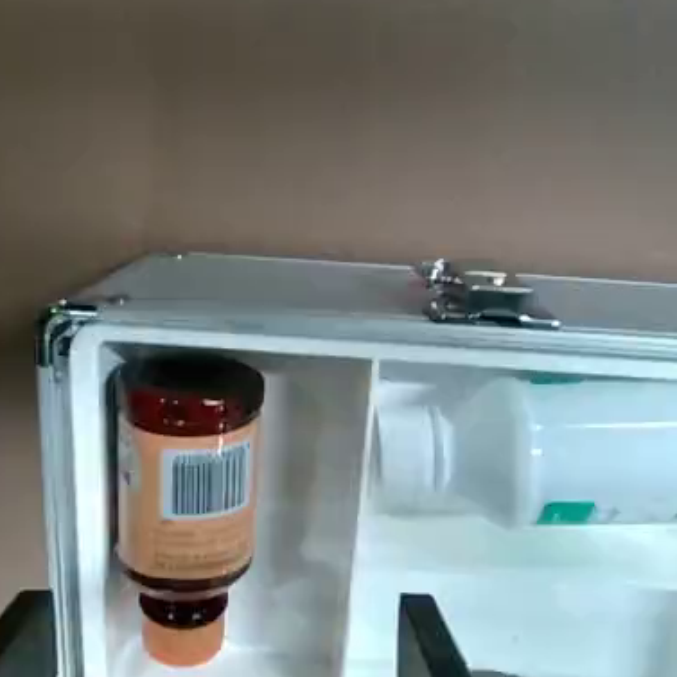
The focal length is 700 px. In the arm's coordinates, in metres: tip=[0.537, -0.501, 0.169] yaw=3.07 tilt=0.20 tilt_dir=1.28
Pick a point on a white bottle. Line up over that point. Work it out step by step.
White bottle: at (625, 458)
Where the gripper would land: (250, 499)
Offset right in the image ≈ 0.104 m
Offset up in the image ≈ 0.016 m
Image right, in the arm's axes = (cos(yaw), sin(yaw)) = (cos(3.07), sin(3.07)) = (-0.997, 0.072)
Image up, in the arm's axes = (-sin(yaw), cos(yaw)) = (-0.072, -0.997)
Move = offset right * image right + offset up * image up = 0.104 * (-0.997, 0.072) + 0.016 * (-0.072, -0.997) = (-0.105, -0.008) m
Target = tip + move = (0.537, -0.501) + (-0.105, -0.008) = (0.432, -0.509) m
Distance to move = sqrt((-0.105)^2 + (-0.008)^2) = 0.105 m
Lined up before moving (within 0.02 m)? 0.105 >= 0.02, so no
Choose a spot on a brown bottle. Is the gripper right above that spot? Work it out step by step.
Brown bottle: at (198, 485)
Where the gripper would land: (250, 499)
Offset right in the image ≈ -0.015 m
Offset up in the image ≈ 0.008 m
Image right, in the arm's axes = (cos(yaw), sin(yaw)) = (cos(3.07), sin(3.07)) = (-0.997, 0.072)
Image up, in the arm's axes = (-sin(yaw), cos(yaw)) = (-0.072, -0.997)
Move = offset right * image right + offset up * image up = -0.015 * (-0.997, 0.072) + 0.008 * (-0.072, -0.997) = (0.014, -0.009) m
Target = tip + move = (0.537, -0.501) + (0.014, -0.009) = (0.551, -0.510) m
Distance to move = sqrt(0.014^2 + (-0.009)^2) = 0.017 m
Lined up (within 0.02 m)? 0.017 < 0.02, so yes
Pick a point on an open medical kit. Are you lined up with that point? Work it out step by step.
Open medical kit: at (281, 288)
Where the gripper would land: (250, 499)
Offset right in the image ≈ 0.007 m
Offset up in the image ≈ 0.056 m
Image right, in the arm's axes = (cos(yaw), sin(yaw)) = (cos(3.07), sin(3.07)) = (-0.997, 0.072)
Image up, in the arm's axes = (-sin(yaw), cos(yaw)) = (-0.072, -0.997)
Move = offset right * image right + offset up * image up = 0.007 * (-0.997, 0.072) + 0.056 * (-0.072, -0.997) = (-0.011, -0.055) m
Target = tip + move = (0.537, -0.501) + (-0.011, -0.055) = (0.526, -0.556) m
Distance to move = sqrt((-0.011)^2 + (-0.055)^2) = 0.056 m
Lined up (within 0.02 m)? 0.056 >= 0.02, so no
